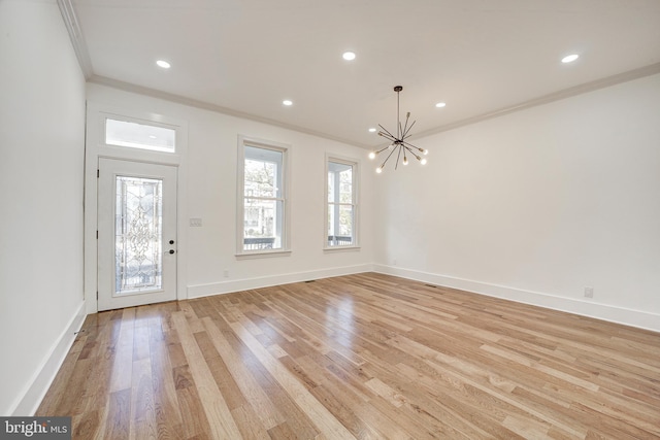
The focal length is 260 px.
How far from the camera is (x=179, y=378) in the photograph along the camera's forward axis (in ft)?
6.63

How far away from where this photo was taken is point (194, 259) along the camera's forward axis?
162 inches

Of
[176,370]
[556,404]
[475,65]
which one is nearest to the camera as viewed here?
[556,404]

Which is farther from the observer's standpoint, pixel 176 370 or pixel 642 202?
pixel 642 202

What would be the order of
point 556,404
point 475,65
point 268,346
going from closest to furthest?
point 556,404
point 268,346
point 475,65

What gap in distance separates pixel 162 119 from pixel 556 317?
20.5 feet

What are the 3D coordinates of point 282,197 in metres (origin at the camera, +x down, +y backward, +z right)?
(-0.46, -5.18, -0.96)

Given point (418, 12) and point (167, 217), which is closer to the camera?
point (418, 12)

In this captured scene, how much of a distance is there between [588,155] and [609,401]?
317cm

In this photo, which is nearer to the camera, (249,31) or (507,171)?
(249,31)

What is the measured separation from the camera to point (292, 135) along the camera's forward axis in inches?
207

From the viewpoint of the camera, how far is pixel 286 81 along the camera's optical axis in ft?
11.7

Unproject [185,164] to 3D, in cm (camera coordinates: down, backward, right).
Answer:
(-88, -405, -228)

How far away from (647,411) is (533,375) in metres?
0.60

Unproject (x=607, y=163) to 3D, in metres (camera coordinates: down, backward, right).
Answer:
(-0.74, -3.39, 3.65)

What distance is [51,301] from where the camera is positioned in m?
2.10

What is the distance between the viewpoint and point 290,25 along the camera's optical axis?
2.54 m

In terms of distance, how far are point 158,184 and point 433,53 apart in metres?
4.12

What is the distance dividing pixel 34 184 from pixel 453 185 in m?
5.47

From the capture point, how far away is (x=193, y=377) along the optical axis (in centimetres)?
203

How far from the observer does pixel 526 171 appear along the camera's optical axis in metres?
4.06

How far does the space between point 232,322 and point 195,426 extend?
1.66 meters

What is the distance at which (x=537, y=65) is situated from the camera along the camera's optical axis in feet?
10.1
